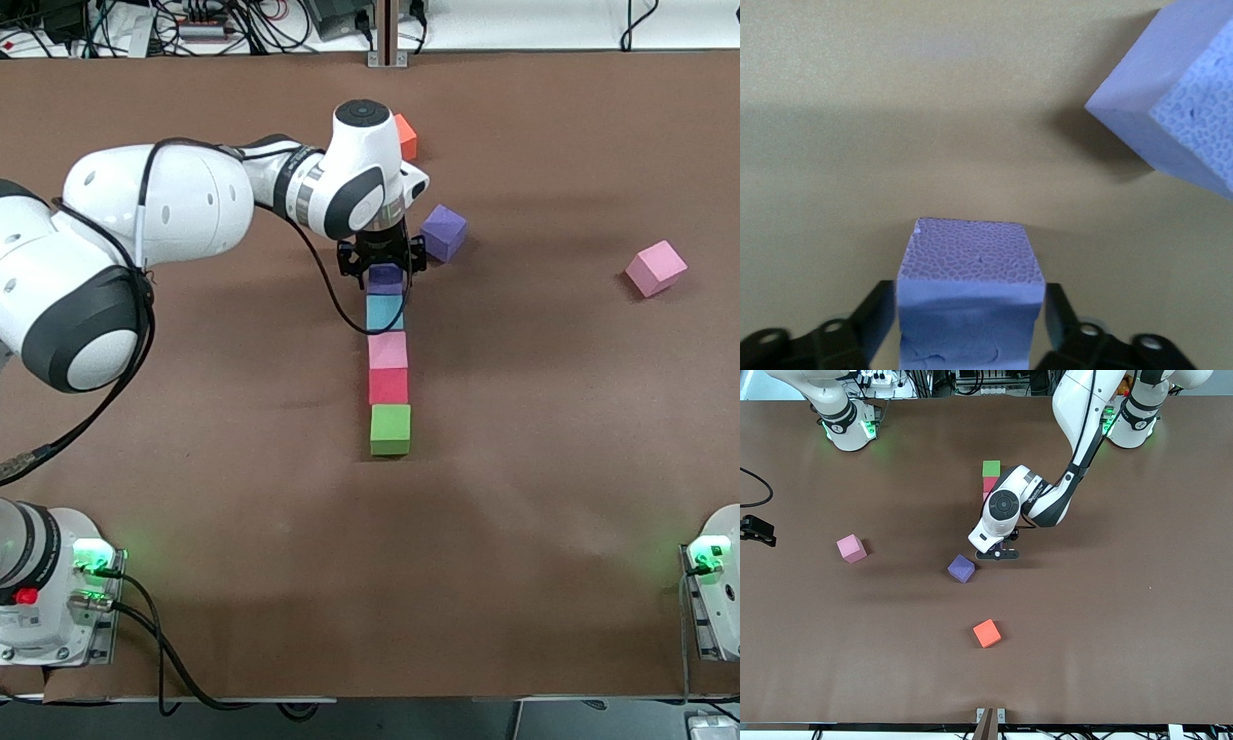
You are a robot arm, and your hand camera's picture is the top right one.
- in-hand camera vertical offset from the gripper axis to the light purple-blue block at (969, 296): Up by 25 mm
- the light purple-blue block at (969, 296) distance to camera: 115 mm
